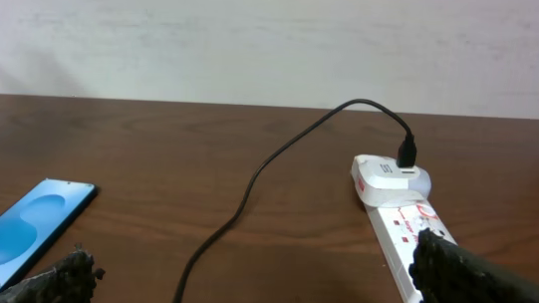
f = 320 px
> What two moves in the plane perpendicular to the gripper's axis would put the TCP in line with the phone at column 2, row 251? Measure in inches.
left 8.6 and down 5.1
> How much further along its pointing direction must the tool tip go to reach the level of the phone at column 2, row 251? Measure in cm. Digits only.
15.6
